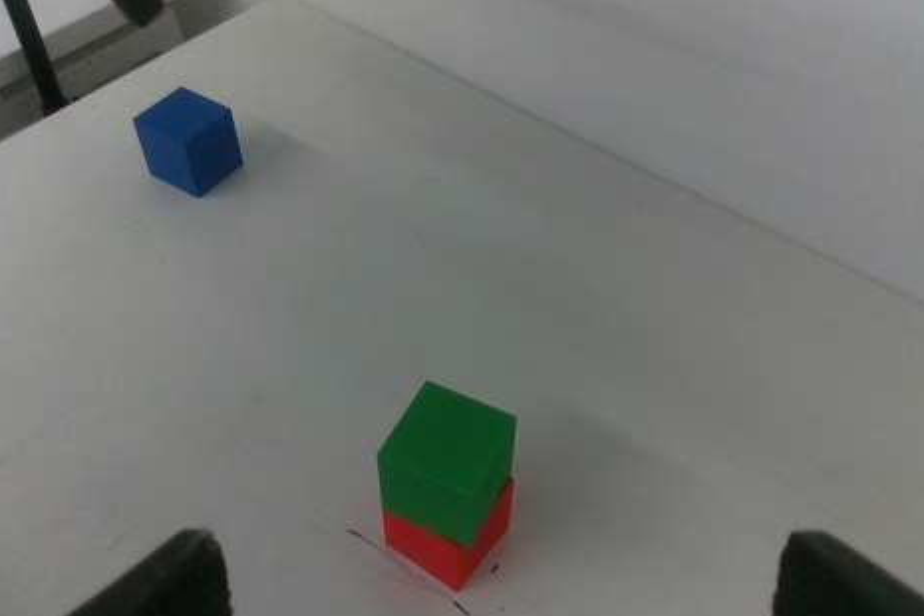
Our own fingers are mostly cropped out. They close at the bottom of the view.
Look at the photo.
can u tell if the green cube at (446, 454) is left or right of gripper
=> left
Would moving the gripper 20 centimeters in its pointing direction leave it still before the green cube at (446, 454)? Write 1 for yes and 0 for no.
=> 1
